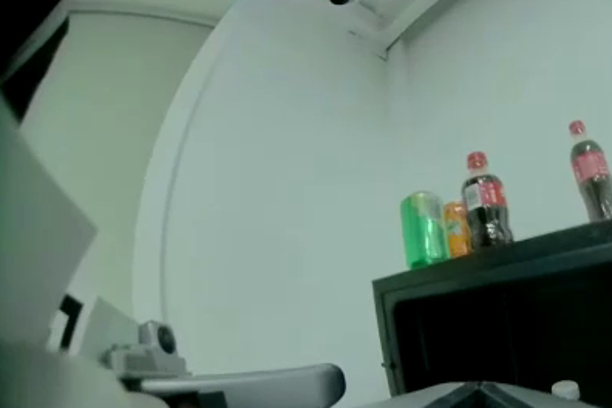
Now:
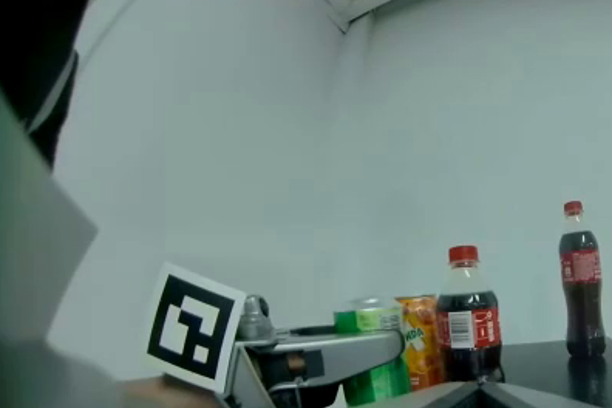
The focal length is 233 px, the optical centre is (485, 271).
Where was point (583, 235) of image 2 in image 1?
[587, 144]
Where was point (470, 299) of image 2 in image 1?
[479, 178]
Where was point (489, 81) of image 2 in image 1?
[513, 63]
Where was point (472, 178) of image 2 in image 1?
[515, 146]
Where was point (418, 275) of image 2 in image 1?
hidden
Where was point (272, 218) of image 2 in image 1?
[361, 211]
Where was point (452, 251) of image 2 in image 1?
[469, 159]
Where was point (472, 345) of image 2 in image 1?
[481, 205]
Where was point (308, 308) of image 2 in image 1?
hidden
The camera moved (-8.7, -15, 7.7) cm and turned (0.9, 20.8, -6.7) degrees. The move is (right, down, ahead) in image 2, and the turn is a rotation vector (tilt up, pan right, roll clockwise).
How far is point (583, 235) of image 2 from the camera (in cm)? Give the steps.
In image 1: (587, 144)
Lens distortion: too large to triangulate
Depth by eye ≈ 33.6 cm
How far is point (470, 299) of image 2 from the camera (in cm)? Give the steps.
In image 1: (479, 178)
Lens distortion: small
Corrected for the turn = (479, 178) rotated by (-0.9, -20.8, 6.7) degrees = (402, 171)
Disparity in y = 171 − 299 = -128 px
Pixels from centre = 171 − 271 = -100 px
Depth = (focal length × move down − pixels from centre × move ahead) ÷ disparity = (233 × (-15) − (-100) × 7.7) ÷ (-128) = (-3495 − (-770)) ÷ (-128) = -2725 ÷ (-128) = 21.3 cm
